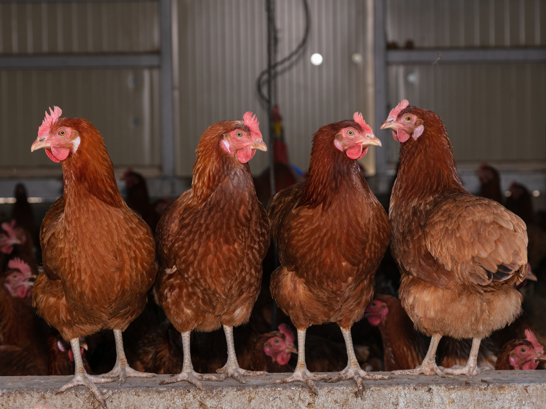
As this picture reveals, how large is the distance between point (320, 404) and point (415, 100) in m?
6.19

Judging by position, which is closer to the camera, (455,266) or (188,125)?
(455,266)

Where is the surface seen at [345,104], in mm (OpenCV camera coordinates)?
(1037, -1422, 7982)

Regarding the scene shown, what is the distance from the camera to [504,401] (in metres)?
2.54

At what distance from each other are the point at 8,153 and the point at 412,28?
238 inches

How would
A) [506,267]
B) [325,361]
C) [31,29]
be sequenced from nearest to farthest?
1. [506,267]
2. [325,361]
3. [31,29]

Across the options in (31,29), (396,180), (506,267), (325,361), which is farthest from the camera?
(31,29)

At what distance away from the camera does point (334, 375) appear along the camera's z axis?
2.65 metres

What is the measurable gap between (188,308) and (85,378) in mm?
549

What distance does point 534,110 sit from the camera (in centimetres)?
813

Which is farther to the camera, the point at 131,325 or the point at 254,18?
the point at 254,18

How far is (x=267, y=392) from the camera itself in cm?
253

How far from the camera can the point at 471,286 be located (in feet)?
8.20

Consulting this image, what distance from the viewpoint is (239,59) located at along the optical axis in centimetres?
796

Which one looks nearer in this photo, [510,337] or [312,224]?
[312,224]

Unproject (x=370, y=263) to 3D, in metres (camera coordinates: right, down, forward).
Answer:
(0.45, 0.27, 2.58)

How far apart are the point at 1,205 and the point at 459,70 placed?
685 centimetres

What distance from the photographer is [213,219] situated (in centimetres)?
251

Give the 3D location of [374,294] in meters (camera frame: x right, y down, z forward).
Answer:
(0.68, 0.60, 3.74)

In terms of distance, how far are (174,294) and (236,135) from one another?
31.8 inches

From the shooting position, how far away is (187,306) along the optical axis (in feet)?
8.64

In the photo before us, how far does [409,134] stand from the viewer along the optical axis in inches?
112

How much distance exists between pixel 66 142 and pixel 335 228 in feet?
4.03
